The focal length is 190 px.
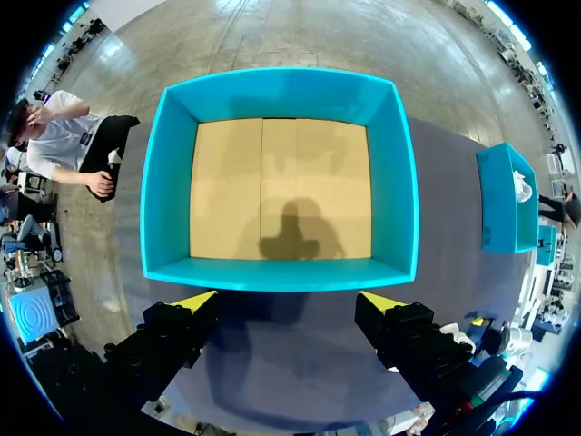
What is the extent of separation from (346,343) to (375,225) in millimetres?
262

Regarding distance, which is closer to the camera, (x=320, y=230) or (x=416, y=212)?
(x=416, y=212)

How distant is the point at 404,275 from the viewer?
0.21 metres

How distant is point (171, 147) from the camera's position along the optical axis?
259mm

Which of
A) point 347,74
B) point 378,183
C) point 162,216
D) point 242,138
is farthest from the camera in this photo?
point 242,138

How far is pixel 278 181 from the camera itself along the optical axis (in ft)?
1.13

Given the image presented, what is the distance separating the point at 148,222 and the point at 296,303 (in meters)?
0.29

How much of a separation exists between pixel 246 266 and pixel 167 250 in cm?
13.4

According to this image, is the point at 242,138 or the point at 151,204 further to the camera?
the point at 242,138

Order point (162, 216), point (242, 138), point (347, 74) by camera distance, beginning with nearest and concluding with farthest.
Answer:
1. point (347, 74)
2. point (162, 216)
3. point (242, 138)

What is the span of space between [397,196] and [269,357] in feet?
1.32

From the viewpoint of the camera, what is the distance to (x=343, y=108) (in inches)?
11.74

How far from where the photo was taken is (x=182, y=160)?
0.30 meters

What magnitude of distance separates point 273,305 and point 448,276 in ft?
1.42

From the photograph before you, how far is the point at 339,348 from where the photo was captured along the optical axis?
1.139ft

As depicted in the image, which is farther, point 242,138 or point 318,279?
point 242,138

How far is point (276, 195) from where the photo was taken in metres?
0.34

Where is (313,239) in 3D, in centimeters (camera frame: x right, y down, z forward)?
(4.4, 3.0, 34.3)

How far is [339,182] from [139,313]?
0.58m

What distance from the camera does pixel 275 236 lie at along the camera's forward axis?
1.122 ft

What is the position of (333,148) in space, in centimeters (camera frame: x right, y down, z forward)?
(8.6, -14.2, 34.3)

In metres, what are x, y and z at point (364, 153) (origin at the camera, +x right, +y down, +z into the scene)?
(0.150, -0.138, 0.344)

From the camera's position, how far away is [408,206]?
22.4 centimetres
